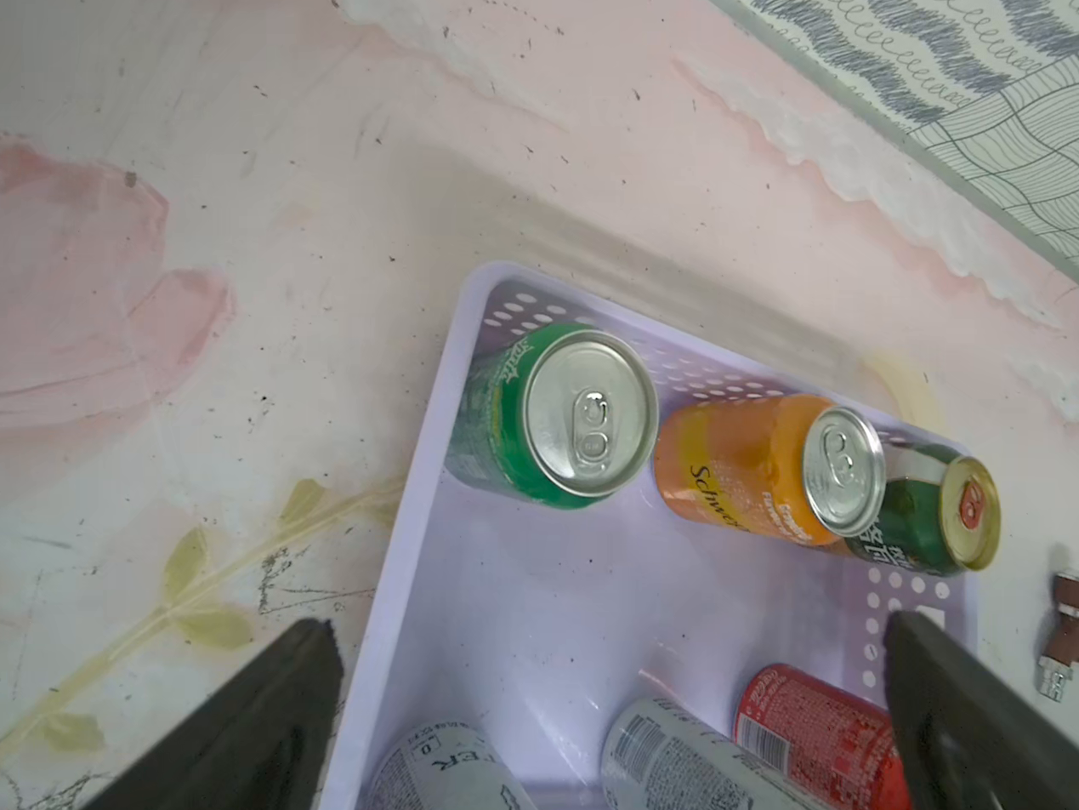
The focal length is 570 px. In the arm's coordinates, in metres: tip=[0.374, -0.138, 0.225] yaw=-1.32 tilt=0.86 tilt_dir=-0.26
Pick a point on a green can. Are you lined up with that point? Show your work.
Green can: pixel (554, 419)
Going straight down, the gripper lands at: (395, 543)
Error right in the image ~ 0.030 m
Error up in the image ~ 0.045 m
Image right, in the arm's axes = (cos(yaw), sin(yaw)) = (cos(-1.32), sin(-1.32)) = (0.248, -0.969)
Image up, in the arm's axes = (-sin(yaw), cos(yaw)) = (0.969, 0.248)
Move = error right * image right + error up * image up = 0.030 * (0.248, -0.969) + 0.045 * (0.969, 0.248) = (0.051, -0.018) m
New position = tip + move = (0.374, -0.138) + (0.051, -0.018) = (0.425, -0.156) m
Distance to move = sqrt(0.051**2 + (-0.018)**2) = 0.054 m
Lined up (within 0.02 m)? 0.054 >= 0.02, so no
